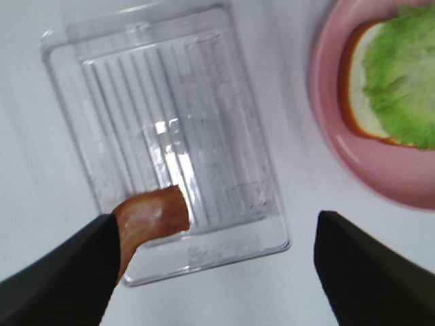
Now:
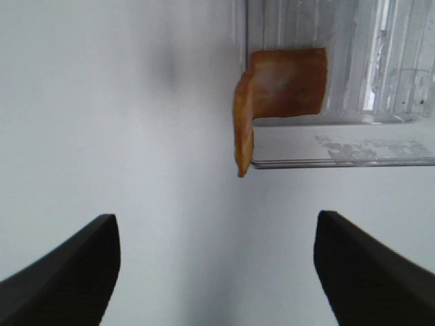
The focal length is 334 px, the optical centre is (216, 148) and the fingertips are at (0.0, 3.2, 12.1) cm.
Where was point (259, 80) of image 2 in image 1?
[138, 216]
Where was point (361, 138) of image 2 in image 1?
[221, 242]
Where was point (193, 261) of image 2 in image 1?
out of view
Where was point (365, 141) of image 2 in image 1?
[221, 245]
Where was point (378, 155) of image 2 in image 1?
[222, 257]
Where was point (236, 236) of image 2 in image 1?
out of view
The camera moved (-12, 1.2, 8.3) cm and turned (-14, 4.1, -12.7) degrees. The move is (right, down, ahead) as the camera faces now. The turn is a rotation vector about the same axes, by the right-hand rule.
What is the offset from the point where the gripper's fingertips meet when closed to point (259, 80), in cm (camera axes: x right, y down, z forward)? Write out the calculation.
In image 1: (138, 216)
Lens distortion: small
With the camera's turn undone = (138, 216) rotated by (14, -4.1, 12.7) degrees = (109, 113)
Shift in x = 109 - 259 = -150 px
Pixels from centre = 109 - 216 = -107 px
Depth = (focal length × move right - pixels from centre × move ahead) / shift = (334 × (-12) - (-107) × 8.3) / (-150) = (-4008 - (-888.1)) / (-150) = -3119.9 / (-150) = 20.8 cm
Right of the camera = (x - centre x) × depth / focal length = (259 - 216) × 20.8 / 334 = 2.7 cm
Down from the camera = (y - centre y) × depth / focal length = (80 - 148) × 20.8 / 334 = -4.2 cm
Offset = (right, down, depth) - fingertips = (2.7, -4.2, 20.8) - (0.0, 3.2, 12.1) = (2.7, -7.4, 8.7) cm
Between the fingers? no
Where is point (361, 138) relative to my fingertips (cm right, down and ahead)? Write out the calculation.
In image 1: (221, 242)
Lens distortion: small
With the camera's turn undone = (221, 242) rotated by (14, -4.1, 12.7) degrees = (186, 155)
Shift in x = 186 - 361 = -175 px
Pixels from centre = 186 - 216 = -30 px
Depth = (focal length × move right - pixels from centre × move ahead) / shift = (334 × (-12) - (-30) × 8.3) / (-175) = (-4008 - (-249)) / (-175) = -3759 / (-175) = 21.5 cm
Right of the camera = (x - centre x) × depth / focal length = (361 - 216) × 21.5 / 334 = 9.3 cm
Down from the camera = (y - centre y) × depth / focal length = (138 - 148) × 21.5 / 334 = -0.6 cm
Offset = (right, down, depth) - fingertips = (9.3, -0.6, 21.5) - (0.0, 3.2, 12.1) = (9.3, -3.8, 9.4) cm
Between the fingers? no
